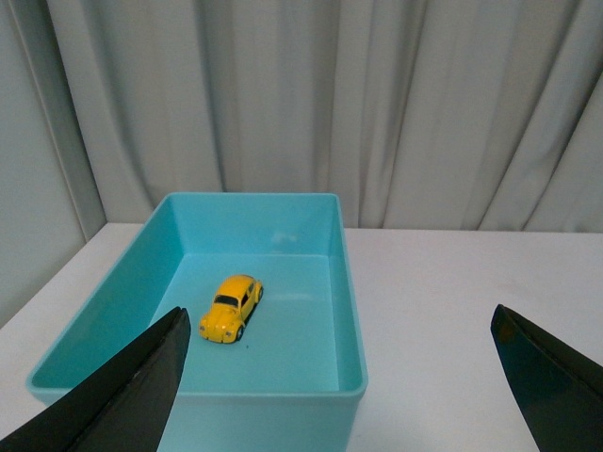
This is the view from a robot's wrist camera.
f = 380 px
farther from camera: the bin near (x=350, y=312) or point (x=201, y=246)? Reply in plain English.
Of the bin near (x=350, y=312) and point (x=201, y=246), the one farther from the camera is point (x=201, y=246).
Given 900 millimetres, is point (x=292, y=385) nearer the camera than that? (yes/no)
yes
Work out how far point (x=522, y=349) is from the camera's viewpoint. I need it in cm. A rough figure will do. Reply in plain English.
From the viewpoint of this photo, point (x=522, y=349) is 9 centimetres away.
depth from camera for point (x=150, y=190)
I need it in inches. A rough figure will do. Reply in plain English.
From where the picture was taken, point (x=150, y=190) is about 24 inches away.
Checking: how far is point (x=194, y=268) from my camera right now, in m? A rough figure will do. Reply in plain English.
Point (x=194, y=268) lies at roughly 0.54 metres from the camera.
